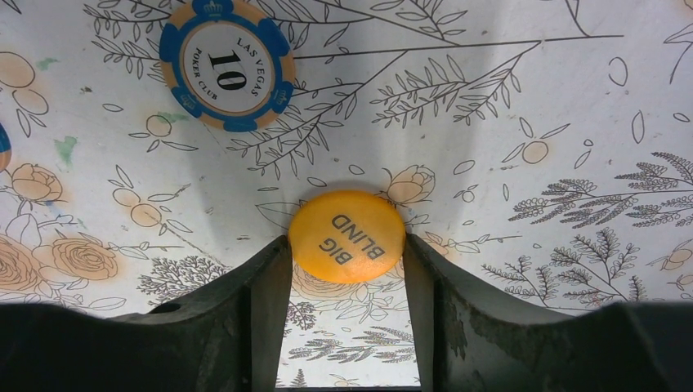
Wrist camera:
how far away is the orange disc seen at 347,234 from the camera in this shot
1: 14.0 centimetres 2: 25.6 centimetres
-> 1
